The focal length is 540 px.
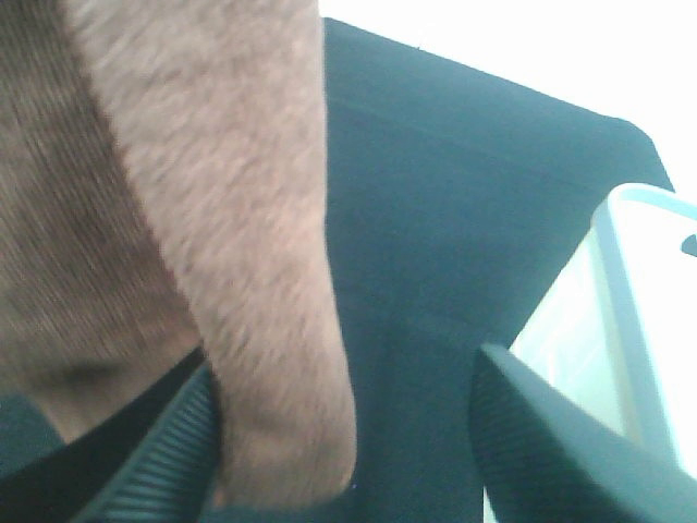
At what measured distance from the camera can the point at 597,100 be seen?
33.69 inches

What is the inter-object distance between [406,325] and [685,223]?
24.7cm

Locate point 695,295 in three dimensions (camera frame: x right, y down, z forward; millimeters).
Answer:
(245, 38, 390)

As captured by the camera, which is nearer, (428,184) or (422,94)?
(428,184)

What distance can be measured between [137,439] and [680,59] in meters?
0.916

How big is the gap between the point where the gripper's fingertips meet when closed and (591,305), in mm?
264

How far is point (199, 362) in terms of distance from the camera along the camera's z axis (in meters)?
0.105

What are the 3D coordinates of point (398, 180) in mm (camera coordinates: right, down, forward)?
(60, -76, 666)

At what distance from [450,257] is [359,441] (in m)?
0.244

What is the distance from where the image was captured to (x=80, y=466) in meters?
0.072

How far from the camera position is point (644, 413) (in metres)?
0.252

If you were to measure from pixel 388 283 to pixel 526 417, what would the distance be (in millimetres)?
455

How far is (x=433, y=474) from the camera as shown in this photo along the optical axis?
1.384ft

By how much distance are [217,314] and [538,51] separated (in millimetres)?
862

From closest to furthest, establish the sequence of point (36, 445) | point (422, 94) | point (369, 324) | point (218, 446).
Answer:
point (218, 446)
point (36, 445)
point (369, 324)
point (422, 94)

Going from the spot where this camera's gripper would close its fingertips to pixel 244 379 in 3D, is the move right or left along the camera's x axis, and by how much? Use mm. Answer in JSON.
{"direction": "left", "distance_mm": 20}

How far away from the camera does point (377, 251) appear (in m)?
0.572

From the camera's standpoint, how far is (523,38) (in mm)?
836

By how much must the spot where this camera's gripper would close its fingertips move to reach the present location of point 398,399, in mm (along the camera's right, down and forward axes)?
(41, 101, 340)

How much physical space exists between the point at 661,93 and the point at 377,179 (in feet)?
1.597

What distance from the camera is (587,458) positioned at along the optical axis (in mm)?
75

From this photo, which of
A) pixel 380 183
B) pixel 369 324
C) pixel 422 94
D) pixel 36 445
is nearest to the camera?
pixel 36 445

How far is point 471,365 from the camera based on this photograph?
1.668 feet

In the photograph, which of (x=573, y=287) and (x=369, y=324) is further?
(x=369, y=324)

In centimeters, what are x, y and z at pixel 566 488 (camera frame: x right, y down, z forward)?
(3.0, 3.4, 7.5)

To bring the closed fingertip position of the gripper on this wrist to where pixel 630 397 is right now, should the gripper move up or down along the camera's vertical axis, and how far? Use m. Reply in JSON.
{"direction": "down", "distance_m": 0.043}

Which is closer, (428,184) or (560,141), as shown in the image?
(428,184)
